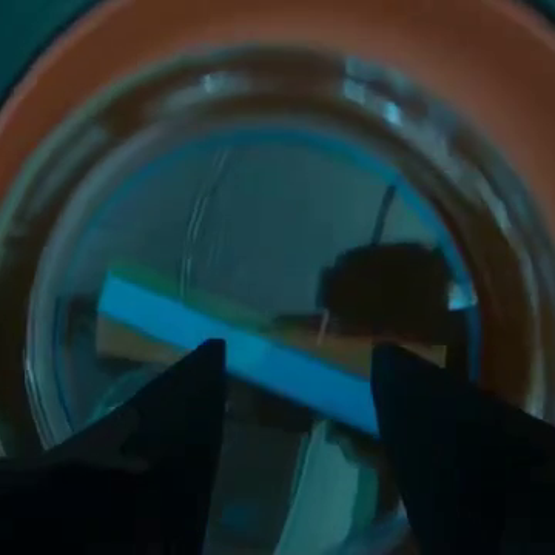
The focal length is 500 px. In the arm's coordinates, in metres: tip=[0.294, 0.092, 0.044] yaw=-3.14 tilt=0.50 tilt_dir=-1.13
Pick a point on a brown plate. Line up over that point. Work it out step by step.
Brown plate: pixel (477, 48)
Where the gripper would land: (325, 362)
Offset right in the picture ≈ 0.041 m
Offset up in the picture ≈ 0.079 m
Picture right, in the arm's axes = (cos(yaw), sin(yaw)) = (cos(-3.14), sin(-3.14)) = (-1.000, -0.002)
Picture up, in the arm's axes = (-sin(yaw), cos(yaw)) = (0.002, -1.000)
Move = offset right × picture right + offset up × picture up = 0.041 × (-1.000, -0.002) + 0.079 × (0.002, -1.000) = (-0.041, -0.079) m
Goal = tip + move = (0.294, 0.092) + (-0.041, -0.079) = (0.253, 0.013) m
Length of the move = √((-0.041)² + (-0.079)²) = 0.089 m
Lined up already (within 0.02 m)? 0.089 ≥ 0.02, so no
